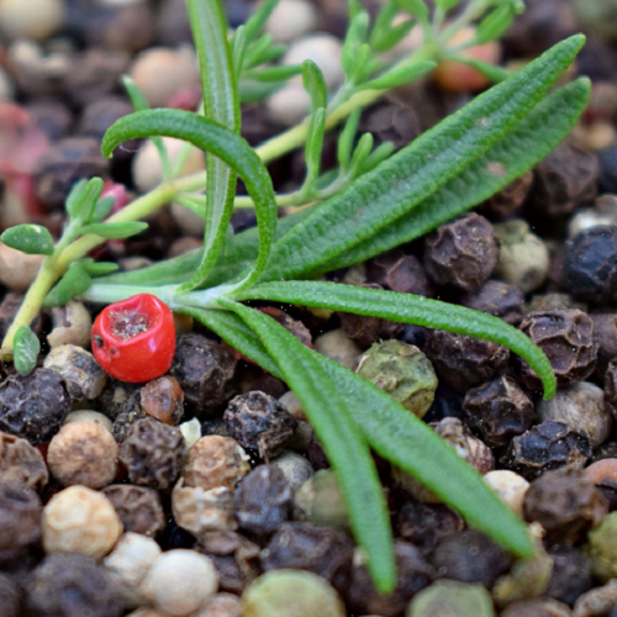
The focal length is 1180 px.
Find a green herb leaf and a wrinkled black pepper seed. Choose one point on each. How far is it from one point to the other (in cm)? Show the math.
Green herb leaf: at (417, 169), depth ≈ 7.7 cm
Wrinkled black pepper seed: at (311, 552), depth ≈ 6.6 cm
Difference across the image ≈ 2.4 cm
Depth difference = 7.7 - 6.6 = 1.1 cm
Straight-line distance = √(difference across the image² + depth difference²) = √(2.4² + 1.1²) = 2.6 cm
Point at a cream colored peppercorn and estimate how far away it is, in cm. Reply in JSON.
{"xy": [80, 523], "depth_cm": 6.6}
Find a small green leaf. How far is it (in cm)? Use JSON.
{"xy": [115, 230], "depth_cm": 7.6}
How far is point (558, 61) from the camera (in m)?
0.074
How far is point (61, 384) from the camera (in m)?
0.074
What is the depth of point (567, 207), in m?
0.086
